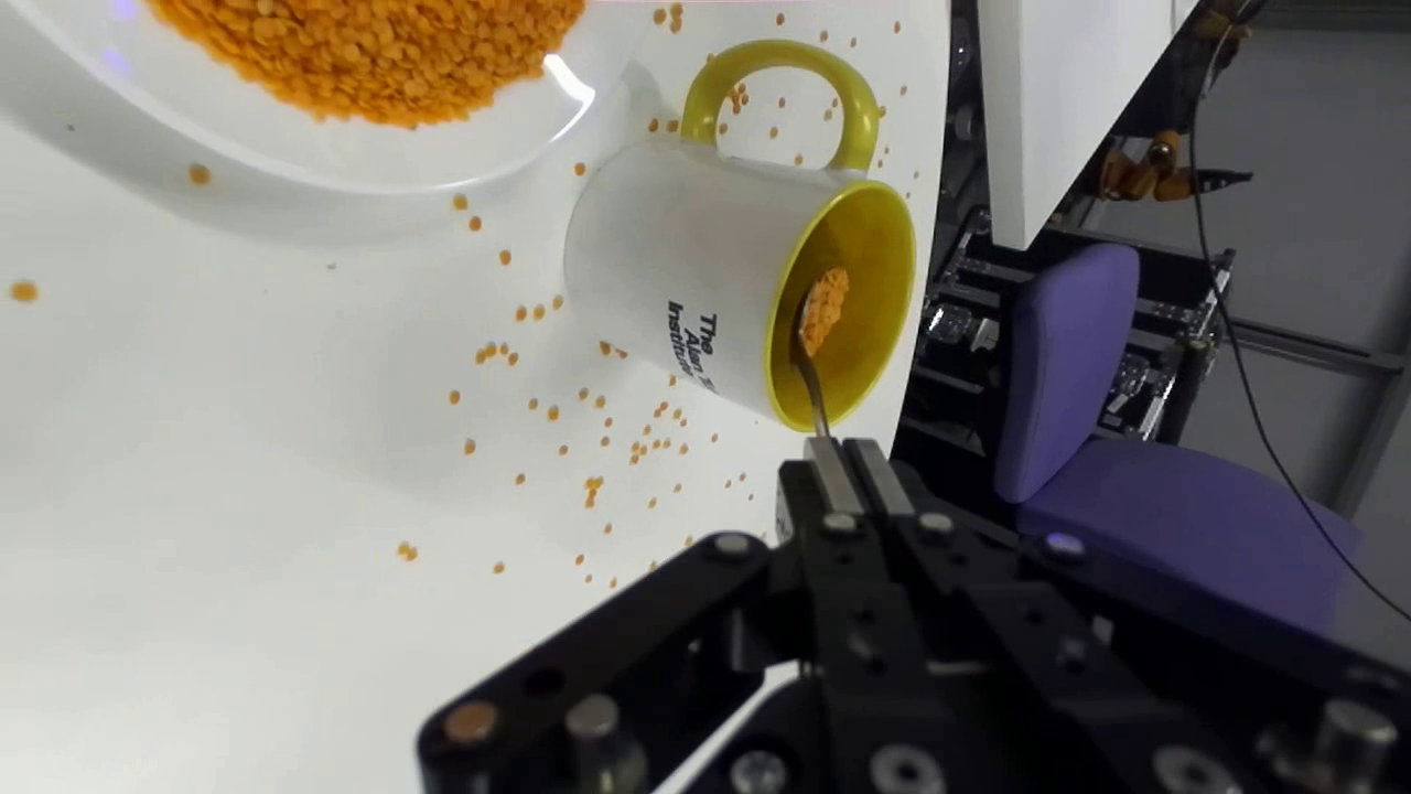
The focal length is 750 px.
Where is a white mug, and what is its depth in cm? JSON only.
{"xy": [708, 233], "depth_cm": 22.7}
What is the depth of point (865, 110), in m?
0.229
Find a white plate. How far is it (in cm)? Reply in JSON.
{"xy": [345, 156], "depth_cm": 18.9}
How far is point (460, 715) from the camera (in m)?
0.083
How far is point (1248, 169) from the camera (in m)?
2.503
